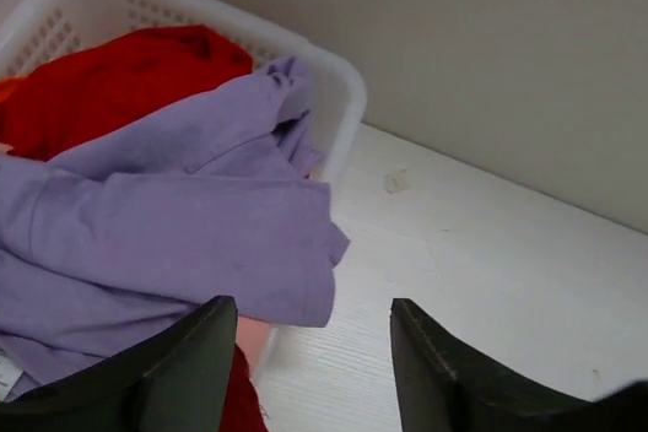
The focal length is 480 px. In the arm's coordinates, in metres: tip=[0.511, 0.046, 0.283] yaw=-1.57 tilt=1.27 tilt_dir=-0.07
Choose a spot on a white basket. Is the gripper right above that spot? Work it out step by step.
White basket: pixel (87, 3)
Going straight down, the gripper lands at: (263, 375)
Gap right in the picture ≈ -0.158 m
Gap up in the picture ≈ 0.290 m
Picture right, in the arm's axes = (cos(yaw), sin(yaw)) = (cos(-1.57), sin(-1.57)) = (0.001, -1.000)
Picture up, in the arm's axes = (-sin(yaw), cos(yaw)) = (1.000, 0.001)
Move = gap right · picture right + gap up · picture up = -0.158 · (0.001, -1.000) + 0.290 · (1.000, 0.001) = (0.290, 0.158) m
Target = tip + move = (0.511, 0.046) + (0.290, 0.158) = (0.801, 0.204) m
Length of the move = √(0.290² + 0.158²) = 0.330 m
Lined up (within 0.02 m)? 0.330 ≥ 0.02, so no
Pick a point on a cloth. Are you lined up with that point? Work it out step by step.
Cloth: pixel (80, 254)
Going straight down, the gripper lands at: (263, 375)
Gap right in the picture ≈ -0.112 m
Gap up in the picture ≈ 0.062 m
Picture right, in the arm's axes = (cos(yaw), sin(yaw)) = (cos(-1.57), sin(-1.57)) = (0.001, -1.000)
Picture up, in the arm's axes = (-sin(yaw), cos(yaw)) = (1.000, 0.001)
Move = gap right · picture right + gap up · picture up = -0.112 · (0.001, -1.000) + 0.062 · (1.000, 0.001) = (0.062, 0.112) m
Target = tip + move = (0.511, 0.046) + (0.062, 0.112) = (0.573, 0.158) m
Length of the move = √(0.062² + 0.112²) = 0.128 m
Lined up (within 0.02 m)? 0.128 ≥ 0.02, so no
